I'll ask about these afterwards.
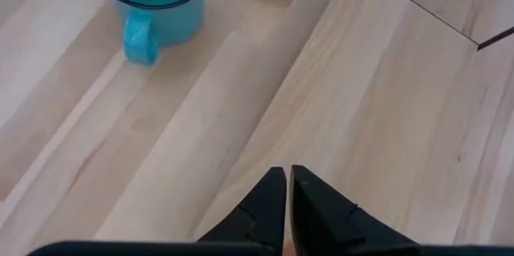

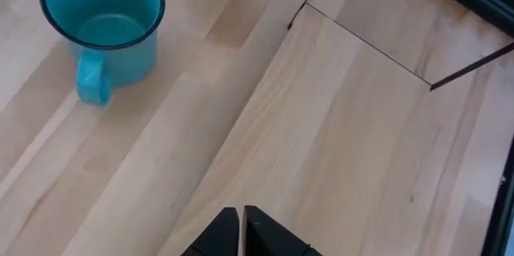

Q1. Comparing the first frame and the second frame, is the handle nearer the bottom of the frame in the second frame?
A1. yes

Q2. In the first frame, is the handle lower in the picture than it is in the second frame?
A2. no

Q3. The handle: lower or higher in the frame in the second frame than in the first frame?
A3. lower

